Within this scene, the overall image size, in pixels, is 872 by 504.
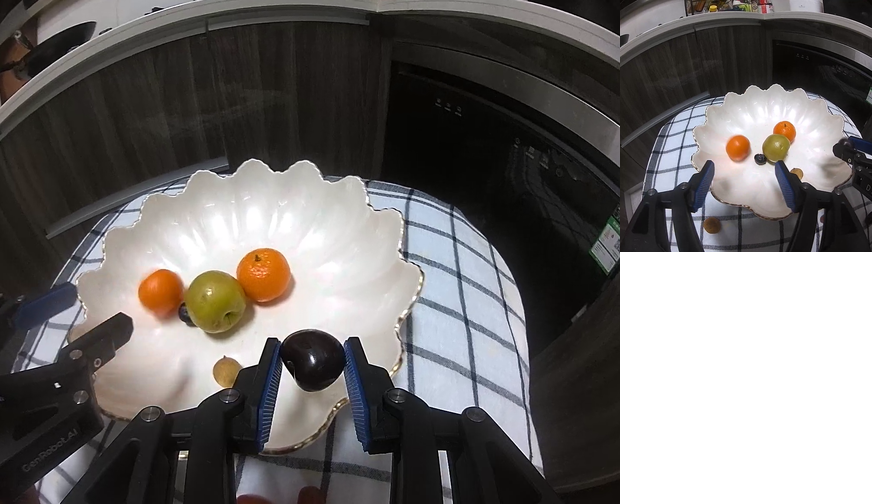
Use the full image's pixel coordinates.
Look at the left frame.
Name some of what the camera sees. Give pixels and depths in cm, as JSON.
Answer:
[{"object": "glossy dark plum", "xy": [312, 359], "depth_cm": 10.1}]

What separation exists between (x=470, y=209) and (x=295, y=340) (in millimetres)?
473

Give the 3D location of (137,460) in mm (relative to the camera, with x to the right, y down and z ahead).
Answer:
(-42, 48, 39)

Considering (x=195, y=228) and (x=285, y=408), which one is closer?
(x=285, y=408)

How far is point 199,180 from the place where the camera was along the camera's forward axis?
0.921 ft

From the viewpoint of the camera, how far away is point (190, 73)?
424 mm

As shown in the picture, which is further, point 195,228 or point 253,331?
point 195,228

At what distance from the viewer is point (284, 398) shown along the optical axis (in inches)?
6.30

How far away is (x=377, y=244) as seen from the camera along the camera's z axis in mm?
215

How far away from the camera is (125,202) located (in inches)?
21.52

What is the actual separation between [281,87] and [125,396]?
607mm

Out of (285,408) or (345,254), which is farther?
(345,254)

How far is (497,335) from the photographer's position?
7.47 inches

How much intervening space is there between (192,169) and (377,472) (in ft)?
2.128

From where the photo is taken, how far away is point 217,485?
0.037m

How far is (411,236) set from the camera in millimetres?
288

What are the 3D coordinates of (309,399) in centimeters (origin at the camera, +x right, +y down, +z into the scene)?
(0.0, 9.2, 15.0)

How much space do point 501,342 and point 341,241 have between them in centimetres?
18.0
